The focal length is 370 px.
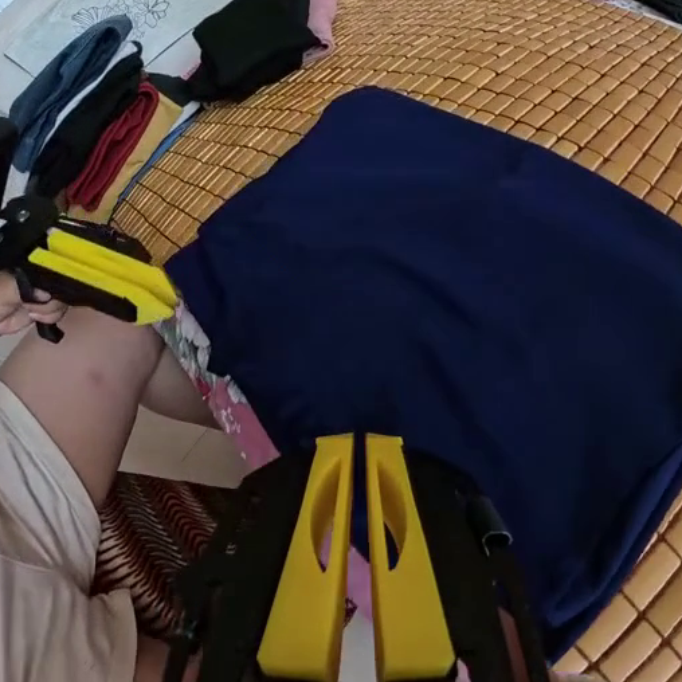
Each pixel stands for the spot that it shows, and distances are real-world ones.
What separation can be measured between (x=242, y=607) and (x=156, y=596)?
1.097 feet

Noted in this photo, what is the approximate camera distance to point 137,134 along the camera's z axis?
1.810ft

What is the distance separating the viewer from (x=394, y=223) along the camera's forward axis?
0.970 ft

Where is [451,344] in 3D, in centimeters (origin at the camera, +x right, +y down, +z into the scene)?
(7.0, 0.0, 23.4)

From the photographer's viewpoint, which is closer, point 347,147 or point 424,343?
point 424,343

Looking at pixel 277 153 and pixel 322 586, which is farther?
pixel 277 153

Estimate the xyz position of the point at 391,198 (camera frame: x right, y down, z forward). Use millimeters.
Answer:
(41, -121, 309)

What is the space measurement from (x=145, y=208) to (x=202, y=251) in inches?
10.17

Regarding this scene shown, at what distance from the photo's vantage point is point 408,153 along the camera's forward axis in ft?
1.07

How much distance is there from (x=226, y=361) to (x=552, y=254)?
0.26 meters

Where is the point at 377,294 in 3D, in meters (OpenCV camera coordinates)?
(0.026, -0.034, 0.271)

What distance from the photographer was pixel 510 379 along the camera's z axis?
210 mm

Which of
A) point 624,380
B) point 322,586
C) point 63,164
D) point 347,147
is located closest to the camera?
point 322,586

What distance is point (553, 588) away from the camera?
0.15m

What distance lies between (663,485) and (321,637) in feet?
0.68

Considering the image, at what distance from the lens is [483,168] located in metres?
0.29

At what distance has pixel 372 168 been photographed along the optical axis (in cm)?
33.2

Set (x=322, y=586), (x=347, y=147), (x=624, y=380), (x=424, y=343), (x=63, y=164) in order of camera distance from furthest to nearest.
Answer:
(x=63, y=164) > (x=347, y=147) > (x=424, y=343) > (x=624, y=380) > (x=322, y=586)

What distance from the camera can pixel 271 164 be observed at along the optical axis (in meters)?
0.43

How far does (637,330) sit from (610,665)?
0.20 m

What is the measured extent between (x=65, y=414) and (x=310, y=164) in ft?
1.20

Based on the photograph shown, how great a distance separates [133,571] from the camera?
294 mm

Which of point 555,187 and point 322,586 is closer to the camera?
point 322,586
